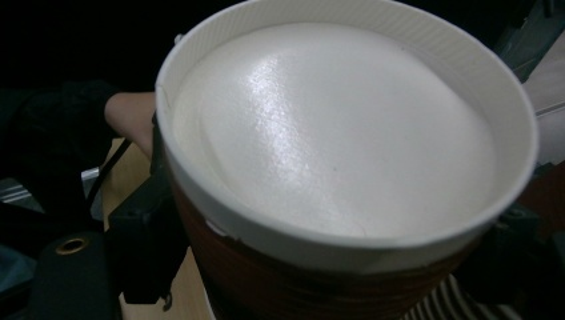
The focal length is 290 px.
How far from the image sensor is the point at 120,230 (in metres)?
0.064

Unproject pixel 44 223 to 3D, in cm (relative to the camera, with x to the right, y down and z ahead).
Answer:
(-32.2, 8.7, 39.1)

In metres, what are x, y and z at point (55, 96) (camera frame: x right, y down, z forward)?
(-0.301, -0.084, 0.382)

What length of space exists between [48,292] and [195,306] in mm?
367

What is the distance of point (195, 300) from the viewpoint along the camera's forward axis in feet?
1.231

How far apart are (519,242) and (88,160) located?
1.555 ft

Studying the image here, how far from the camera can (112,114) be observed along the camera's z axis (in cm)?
37.1

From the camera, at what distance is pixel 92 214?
47.1cm

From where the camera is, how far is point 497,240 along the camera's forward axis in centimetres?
6.5

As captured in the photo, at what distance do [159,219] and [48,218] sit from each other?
0.450 meters

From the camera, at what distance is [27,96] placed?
38.1cm

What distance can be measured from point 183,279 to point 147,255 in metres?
0.370

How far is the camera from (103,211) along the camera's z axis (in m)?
0.461

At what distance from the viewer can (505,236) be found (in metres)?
0.065

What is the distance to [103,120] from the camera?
384 millimetres

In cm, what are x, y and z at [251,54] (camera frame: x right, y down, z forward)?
(-0.9, -3.2, 8.8)

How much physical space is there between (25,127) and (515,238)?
19.63 inches

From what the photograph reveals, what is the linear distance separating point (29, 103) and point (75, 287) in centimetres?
44.7
